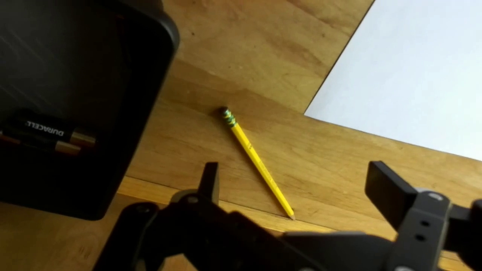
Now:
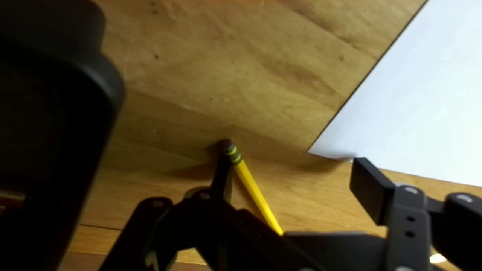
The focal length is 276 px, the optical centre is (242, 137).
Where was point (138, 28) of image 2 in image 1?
[182, 13]
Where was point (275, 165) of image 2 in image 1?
[278, 126]
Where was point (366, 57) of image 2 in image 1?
[342, 34]
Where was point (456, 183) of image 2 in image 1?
[438, 151]
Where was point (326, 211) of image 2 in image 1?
[325, 175]
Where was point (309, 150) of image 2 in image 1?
[305, 113]
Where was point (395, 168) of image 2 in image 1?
[379, 133]
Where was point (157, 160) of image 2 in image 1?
[188, 118]
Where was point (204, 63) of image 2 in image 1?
[225, 39]
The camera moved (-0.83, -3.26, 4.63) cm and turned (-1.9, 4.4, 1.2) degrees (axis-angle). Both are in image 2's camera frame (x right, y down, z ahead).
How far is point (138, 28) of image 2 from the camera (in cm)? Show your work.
In image 1: (182, 13)
Lens distortion: small
Without the rotation = (182, 13) rotated by (1.9, -4.4, -1.2) degrees = (155, 1)
Shift in y = 1 − 28 = -27 px
Pixels from centre = 1 − 137 = -136 px
Depth = (focal length × move down − pixels from centre × move ahead) ÷ shift = (276 × (-3.26) − (-136) × 4.63) ÷ (-27) = (-899.76 − (-629.68)) ÷ (-27) = -270.08 ÷ (-27) = 10.0 cm
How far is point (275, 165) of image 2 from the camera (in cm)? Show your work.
In image 1: (278, 126)
Lens distortion: small
Without the rotation = (278, 126) rotated by (1.9, -4.4, -1.2) degrees = (256, 116)
Shift in y = 116 − 165 = -49 px
Pixels from centre = 116 − 137 = -21 px
Depth = (focal length × move down − pixels from centre × move ahead) ÷ shift = (276 × (-3.26) − (-21) × 4.63) ÷ (-49) = (-899.76 − (-97.23)) ÷ (-49) = -802.53 ÷ (-49) = 16.4 cm
